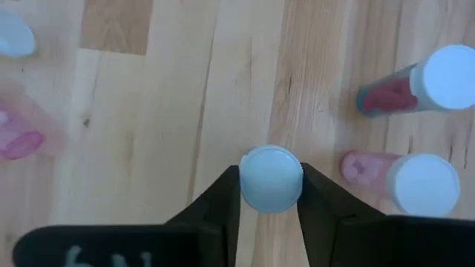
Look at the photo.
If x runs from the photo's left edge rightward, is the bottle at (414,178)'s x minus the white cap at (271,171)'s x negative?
no

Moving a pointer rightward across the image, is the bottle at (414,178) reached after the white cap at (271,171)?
yes

